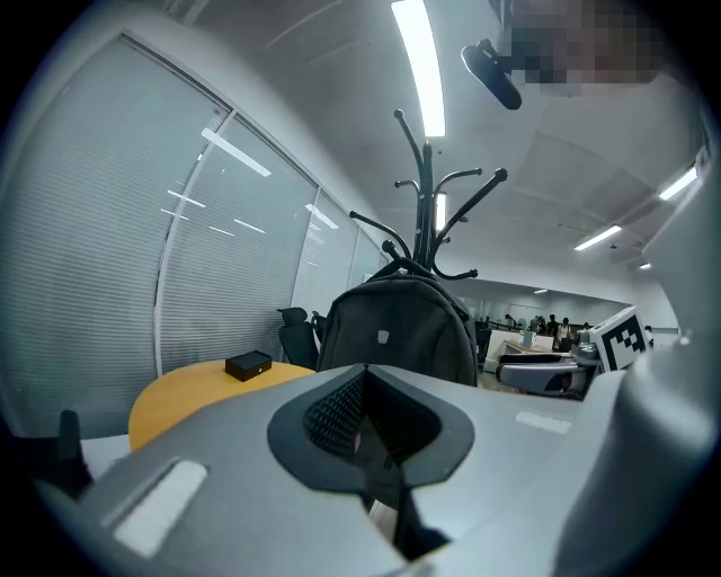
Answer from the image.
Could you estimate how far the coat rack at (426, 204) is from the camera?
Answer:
359 mm
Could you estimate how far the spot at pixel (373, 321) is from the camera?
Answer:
282 mm
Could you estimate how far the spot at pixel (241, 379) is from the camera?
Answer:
681 mm
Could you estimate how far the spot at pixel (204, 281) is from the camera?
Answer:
833 mm
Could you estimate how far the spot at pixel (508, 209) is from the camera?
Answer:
2672 mm
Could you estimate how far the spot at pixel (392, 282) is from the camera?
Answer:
279 mm
